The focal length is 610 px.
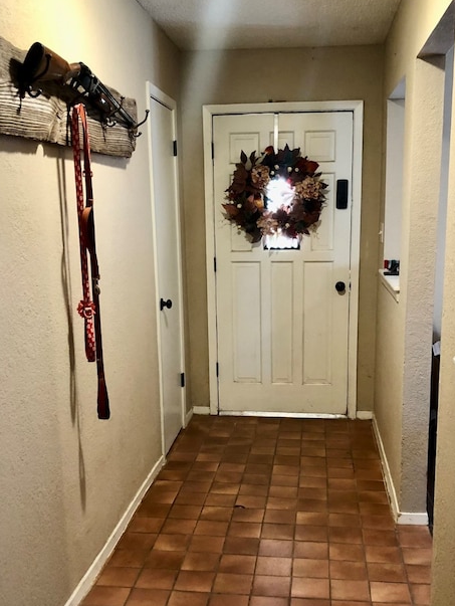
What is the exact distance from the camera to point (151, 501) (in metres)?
3.05

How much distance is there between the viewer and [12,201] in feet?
5.90

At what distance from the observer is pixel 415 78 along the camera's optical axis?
264 cm

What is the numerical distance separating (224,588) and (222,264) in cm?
232

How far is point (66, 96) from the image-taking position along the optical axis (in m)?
2.11

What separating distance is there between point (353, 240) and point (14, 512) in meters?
2.90

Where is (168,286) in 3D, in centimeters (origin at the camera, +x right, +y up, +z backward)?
(-36, 9, -372)

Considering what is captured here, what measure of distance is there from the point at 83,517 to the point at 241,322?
7.08 ft

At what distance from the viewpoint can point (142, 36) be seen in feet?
10.3

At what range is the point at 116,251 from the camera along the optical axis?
273 cm

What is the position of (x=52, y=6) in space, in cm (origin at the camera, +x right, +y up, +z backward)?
(-58, 98, -209)

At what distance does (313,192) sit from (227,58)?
1015 mm

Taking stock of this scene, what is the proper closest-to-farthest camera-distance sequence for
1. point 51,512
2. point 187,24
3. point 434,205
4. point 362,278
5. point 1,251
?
point 1,251 < point 51,512 < point 434,205 < point 187,24 < point 362,278

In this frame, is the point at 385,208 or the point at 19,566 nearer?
the point at 19,566

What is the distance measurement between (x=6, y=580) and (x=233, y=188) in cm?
287

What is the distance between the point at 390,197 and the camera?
3.67 metres

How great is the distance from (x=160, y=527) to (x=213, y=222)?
2099mm

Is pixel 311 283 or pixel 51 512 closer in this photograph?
pixel 51 512

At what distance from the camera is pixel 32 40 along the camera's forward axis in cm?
194

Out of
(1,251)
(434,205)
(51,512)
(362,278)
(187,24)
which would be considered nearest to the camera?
(1,251)

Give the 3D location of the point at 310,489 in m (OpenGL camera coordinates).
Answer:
(0.44, -0.98, -3.16)

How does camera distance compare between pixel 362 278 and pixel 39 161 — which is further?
pixel 362 278

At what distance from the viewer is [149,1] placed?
3.05m
